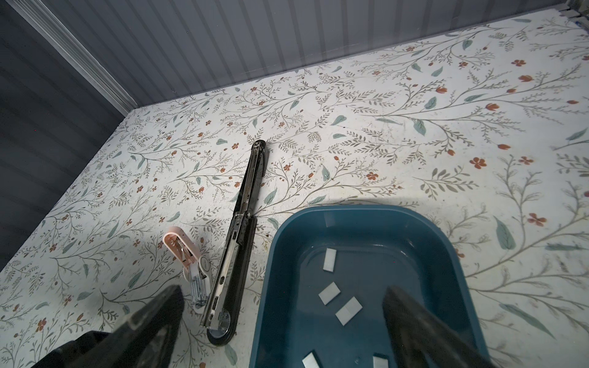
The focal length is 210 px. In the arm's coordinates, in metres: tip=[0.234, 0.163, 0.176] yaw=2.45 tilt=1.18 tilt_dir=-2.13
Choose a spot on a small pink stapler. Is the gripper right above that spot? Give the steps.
Small pink stapler: pixel (179, 243)
Going straight down, the gripper lands at: (330, 332)
Offset right in the image ≈ -0.185 m
Offset up in the image ≈ 0.098 m
Image right, in the arm's axes = (cos(yaw), sin(yaw)) = (cos(2.45), sin(2.45)) = (-0.770, 0.638)
Image up, in the arm's axes = (-sin(yaw), cos(yaw)) = (-0.638, -0.770)
Move = offset right · image right + offset up · image up = -0.185 · (-0.770, 0.638) + 0.098 · (-0.638, -0.770) = (0.080, -0.193) m
Target = tip + move = (0.234, 0.163) + (0.080, -0.193) = (0.314, -0.030) m
Distance to move = √(0.080² + (-0.193)²) = 0.209 m
Lined up (within 0.02 m)? 0.209 ≥ 0.02, so no
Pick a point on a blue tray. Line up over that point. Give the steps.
Blue tray: pixel (393, 248)
Going straight down, the gripper lands at: (330, 332)
Offset right in the image ≈ 0.084 m
Offset up in the image ≈ 0.070 m
Image right, in the arm's axes = (cos(yaw), sin(yaw)) = (cos(2.45), sin(2.45)) = (-0.770, 0.638)
Image up, in the arm's axes = (-sin(yaw), cos(yaw)) = (-0.638, -0.770)
Move = offset right · image right + offset up · image up = 0.084 · (-0.770, 0.638) + 0.070 · (-0.638, -0.770) = (-0.109, 0.000) m
Target = tip + move = (0.234, 0.163) + (-0.109, 0.000) = (0.125, 0.163) m
Distance to move = √((-0.109)² + 0.000²) = 0.109 m
Already lined up (within 0.02 m)? 0.109 ≥ 0.02, so no
